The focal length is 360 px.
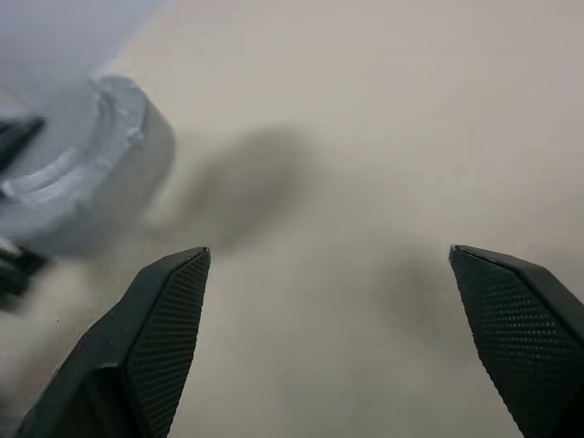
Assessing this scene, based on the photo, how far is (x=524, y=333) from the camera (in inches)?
2.74

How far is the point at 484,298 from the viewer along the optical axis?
8.4 cm

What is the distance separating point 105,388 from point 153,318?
1.3cm

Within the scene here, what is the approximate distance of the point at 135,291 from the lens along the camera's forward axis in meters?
0.070

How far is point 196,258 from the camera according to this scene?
0.091m

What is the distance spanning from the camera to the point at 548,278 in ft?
0.235

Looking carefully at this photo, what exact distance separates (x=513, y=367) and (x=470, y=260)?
27 millimetres

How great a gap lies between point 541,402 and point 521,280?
0.073 ft

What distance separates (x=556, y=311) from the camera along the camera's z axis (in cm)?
6.3

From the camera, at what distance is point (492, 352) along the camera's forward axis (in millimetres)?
80

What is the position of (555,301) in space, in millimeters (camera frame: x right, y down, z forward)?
(49, 15, 65)

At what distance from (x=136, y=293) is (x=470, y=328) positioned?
80 mm

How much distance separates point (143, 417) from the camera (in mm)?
60

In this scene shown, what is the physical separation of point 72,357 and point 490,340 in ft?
0.277

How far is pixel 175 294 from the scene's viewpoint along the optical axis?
7.5 centimetres

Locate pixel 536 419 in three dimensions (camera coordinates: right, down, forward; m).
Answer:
(0.046, 0.038, 0.066)

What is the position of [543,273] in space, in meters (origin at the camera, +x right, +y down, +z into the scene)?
(0.053, 0.011, 0.074)
